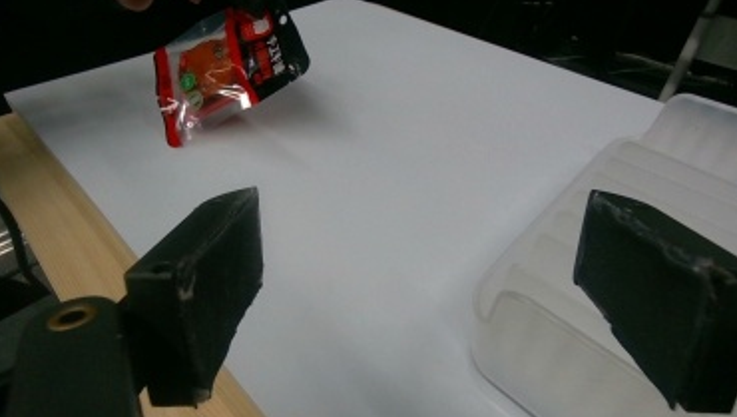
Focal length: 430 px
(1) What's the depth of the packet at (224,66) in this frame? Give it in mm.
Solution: 401 mm
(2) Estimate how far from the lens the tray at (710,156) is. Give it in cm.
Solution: 29.5 cm
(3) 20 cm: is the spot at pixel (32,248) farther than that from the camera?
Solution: yes
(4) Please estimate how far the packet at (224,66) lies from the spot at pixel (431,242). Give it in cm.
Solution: 25.3 cm
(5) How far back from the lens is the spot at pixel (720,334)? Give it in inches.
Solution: 2.6 in
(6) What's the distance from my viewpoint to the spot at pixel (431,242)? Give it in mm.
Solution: 317 mm
